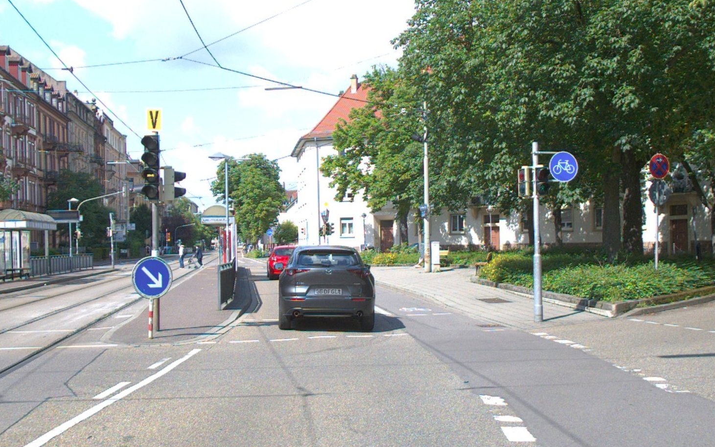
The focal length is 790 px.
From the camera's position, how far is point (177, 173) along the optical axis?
44.6 feet

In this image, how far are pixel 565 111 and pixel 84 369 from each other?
13622mm

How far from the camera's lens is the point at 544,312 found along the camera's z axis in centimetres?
1785

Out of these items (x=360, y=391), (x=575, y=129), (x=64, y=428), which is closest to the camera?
(x=64, y=428)

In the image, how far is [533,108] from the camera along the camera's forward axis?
21.0 m

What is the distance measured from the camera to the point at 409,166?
43.2 metres

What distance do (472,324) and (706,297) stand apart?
745 centimetres

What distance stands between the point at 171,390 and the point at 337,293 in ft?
18.9

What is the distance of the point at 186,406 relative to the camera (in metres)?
7.53

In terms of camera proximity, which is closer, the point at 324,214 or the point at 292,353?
the point at 292,353

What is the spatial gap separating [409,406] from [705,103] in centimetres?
1921

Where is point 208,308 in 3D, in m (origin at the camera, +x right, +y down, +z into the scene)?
(-3.42, 1.85, 17.96)

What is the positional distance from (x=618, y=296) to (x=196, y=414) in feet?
41.3

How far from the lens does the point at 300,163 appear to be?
77.7m

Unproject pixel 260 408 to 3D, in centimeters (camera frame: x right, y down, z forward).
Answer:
(-92, 167, 741)

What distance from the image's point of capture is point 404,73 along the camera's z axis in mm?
22338

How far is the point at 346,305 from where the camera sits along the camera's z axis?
13.7 meters

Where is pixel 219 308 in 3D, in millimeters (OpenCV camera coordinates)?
(-3183, 1850, 17993)

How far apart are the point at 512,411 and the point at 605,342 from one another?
5.35m

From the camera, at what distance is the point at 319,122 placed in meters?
71.0

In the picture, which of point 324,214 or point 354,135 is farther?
point 324,214

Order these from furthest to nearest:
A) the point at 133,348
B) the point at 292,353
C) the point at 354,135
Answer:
the point at 354,135, the point at 133,348, the point at 292,353

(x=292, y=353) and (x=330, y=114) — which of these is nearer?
(x=292, y=353)
